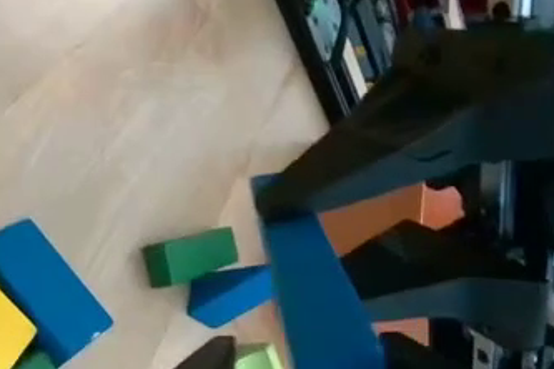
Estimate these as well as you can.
Before I go further, how long is the blue bar block seen at <32, 273>?
59 mm

What's the depth to the blue bar block seen at <32, 273>?
223 mm

